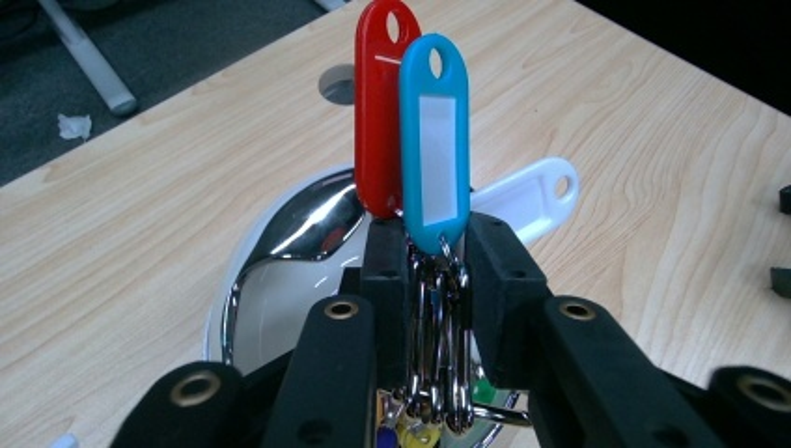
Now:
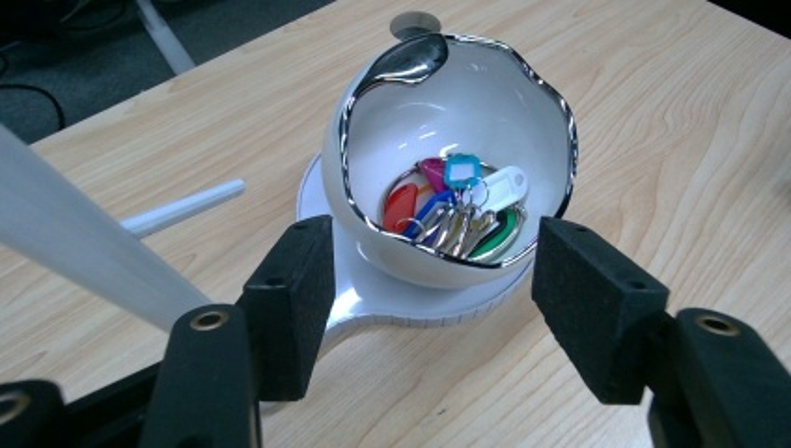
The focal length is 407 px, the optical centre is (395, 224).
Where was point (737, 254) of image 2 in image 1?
[711, 361]
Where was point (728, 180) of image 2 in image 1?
[695, 266]
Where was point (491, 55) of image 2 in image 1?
hidden
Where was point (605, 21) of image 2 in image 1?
[557, 72]
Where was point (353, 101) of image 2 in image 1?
[240, 285]
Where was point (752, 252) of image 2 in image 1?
[726, 358]
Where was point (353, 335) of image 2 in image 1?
out of view
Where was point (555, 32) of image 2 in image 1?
[504, 87]
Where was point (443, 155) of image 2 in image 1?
hidden
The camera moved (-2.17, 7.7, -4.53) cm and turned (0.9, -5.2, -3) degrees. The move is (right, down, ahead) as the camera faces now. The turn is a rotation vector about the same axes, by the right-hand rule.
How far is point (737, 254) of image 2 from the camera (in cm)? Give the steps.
Same point in image 1: (711, 361)
Lens distortion: small
Corrected for the turn = (711, 361) rotated by (-0.9, 5.2, 3) degrees = (768, 398)
Parallax in y = 398 - 254 = 144 px
Pixels from centre = 398 - 224 = 174 px
Depth = (focal length · move down - pixels from centre · move ahead) / parallax = (407 · 7.7 - 174 · (-4.53)) / 144 = (3133.9 - (-788.22)) / 144 = 3922.12 / 144 = 27.2 cm
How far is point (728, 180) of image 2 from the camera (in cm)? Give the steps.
Same point in image 1: (695, 266)
Lens distortion: small
Corrected for the turn = (695, 266) rotated by (-0.9, 5.2, 3) degrees = (754, 294)
Parallax in y = 294 - 180 = 114 px
Pixels from centre = 294 - 224 = 70 px
Depth = (focal length · move down - pixels from centre · move ahead) / parallax = (407 · 7.7 - 70 · (-4.53)) / 114 = (3133.9 - (-317.1)) / 114 = 3451 / 114 = 30.3 cm
